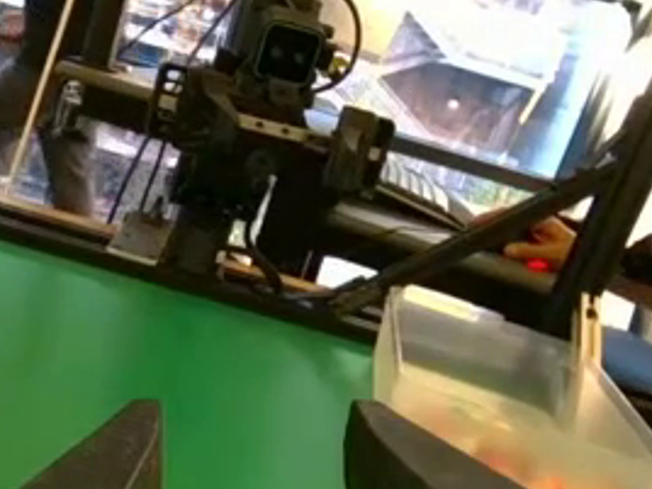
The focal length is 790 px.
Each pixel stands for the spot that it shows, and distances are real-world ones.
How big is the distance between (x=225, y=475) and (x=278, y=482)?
1.33 inches

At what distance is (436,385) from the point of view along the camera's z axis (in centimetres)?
72.1

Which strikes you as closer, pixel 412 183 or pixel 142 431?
pixel 142 431

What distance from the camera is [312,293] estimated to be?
0.793 meters

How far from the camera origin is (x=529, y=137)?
147.54 inches

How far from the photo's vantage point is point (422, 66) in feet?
11.831

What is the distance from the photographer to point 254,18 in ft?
2.276

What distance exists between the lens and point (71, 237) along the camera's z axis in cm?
76.5

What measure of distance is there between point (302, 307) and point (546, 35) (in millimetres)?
3178

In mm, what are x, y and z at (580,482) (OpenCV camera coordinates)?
(164, 158, 543)

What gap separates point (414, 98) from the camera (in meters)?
3.640

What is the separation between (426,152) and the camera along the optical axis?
366.1 centimetres

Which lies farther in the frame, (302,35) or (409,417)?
(302,35)

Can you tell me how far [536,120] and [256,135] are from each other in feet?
10.849

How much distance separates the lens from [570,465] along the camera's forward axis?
0.542m

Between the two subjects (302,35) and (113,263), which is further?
(113,263)

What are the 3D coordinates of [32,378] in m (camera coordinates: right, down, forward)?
(-0.186, 0.084, 0.473)

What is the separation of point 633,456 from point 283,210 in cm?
58.5

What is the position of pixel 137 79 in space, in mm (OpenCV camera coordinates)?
(-268, -234, 1103)

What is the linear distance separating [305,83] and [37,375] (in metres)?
0.301

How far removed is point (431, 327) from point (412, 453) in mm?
677

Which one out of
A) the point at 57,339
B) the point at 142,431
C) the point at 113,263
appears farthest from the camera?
the point at 113,263

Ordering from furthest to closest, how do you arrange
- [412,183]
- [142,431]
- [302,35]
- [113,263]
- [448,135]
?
[448,135] > [412,183] > [113,263] > [302,35] > [142,431]
